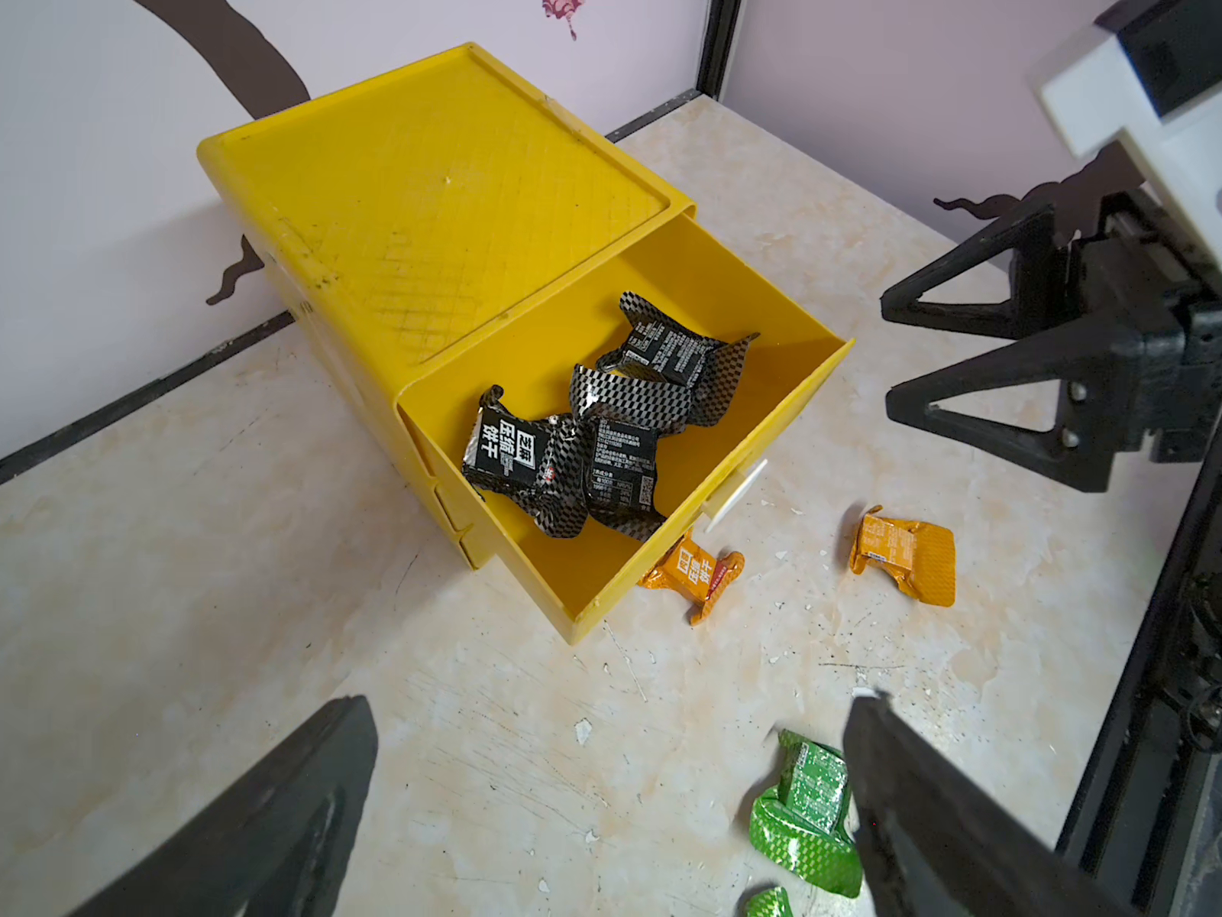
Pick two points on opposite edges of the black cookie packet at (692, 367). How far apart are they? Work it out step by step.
Physical size ≈ 6.6 cm
Endpoints: (625, 342), (737, 384)
Size in the image = √((737 − 625)² + (384 − 342)²) = 120 px
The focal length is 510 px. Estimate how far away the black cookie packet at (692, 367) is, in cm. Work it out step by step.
Distance from the camera = focal length × physical size / size in the image = 510 × 6.6 / 120 = 28.1 cm
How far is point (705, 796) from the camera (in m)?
0.336
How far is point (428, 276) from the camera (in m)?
0.242
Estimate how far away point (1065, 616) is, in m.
0.412
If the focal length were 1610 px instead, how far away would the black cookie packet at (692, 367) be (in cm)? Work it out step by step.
Distance from the camera = focal length × physical size / size in the image = 1610 × 6.6 / 120 = 88.5 cm
